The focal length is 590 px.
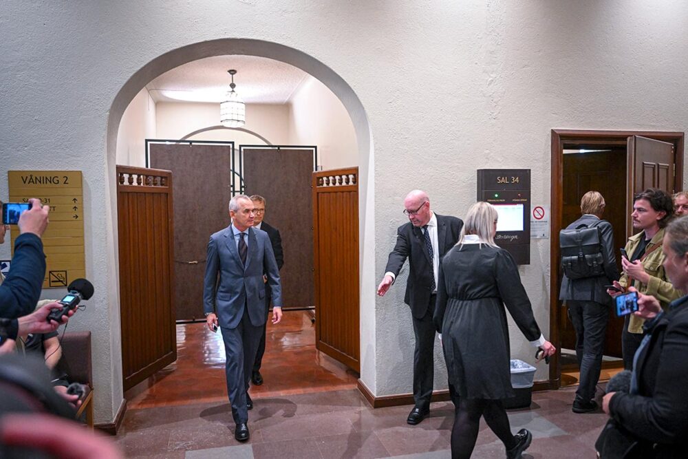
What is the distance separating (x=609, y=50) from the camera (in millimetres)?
4707

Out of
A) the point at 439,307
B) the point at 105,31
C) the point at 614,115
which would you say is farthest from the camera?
the point at 614,115

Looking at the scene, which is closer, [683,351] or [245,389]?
[683,351]

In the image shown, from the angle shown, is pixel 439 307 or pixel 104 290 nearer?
pixel 439 307

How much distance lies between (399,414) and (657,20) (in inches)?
149

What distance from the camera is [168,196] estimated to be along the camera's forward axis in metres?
5.35

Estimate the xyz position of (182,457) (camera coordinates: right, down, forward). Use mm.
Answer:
(-988, 1399, 3600)

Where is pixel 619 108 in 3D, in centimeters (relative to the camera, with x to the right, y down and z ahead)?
(223, -98, 476)

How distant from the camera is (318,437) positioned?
153 inches

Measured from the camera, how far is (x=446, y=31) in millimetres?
4402

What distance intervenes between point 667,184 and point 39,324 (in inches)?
184

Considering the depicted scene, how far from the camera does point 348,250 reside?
17.0 feet

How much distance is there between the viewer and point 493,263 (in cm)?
292

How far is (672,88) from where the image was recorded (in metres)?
4.89

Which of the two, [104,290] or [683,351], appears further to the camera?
[104,290]

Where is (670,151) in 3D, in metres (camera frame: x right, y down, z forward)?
(2.71, -0.65, 4.87)

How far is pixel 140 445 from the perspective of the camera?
379 centimetres

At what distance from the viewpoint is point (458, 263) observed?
2982mm

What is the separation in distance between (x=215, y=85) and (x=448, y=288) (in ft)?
23.8

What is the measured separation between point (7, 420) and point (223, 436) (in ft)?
12.0

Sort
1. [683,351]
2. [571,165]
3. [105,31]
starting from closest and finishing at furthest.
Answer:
[683,351] < [105,31] < [571,165]

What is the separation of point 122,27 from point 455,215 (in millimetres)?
2679

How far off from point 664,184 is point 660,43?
116 centimetres
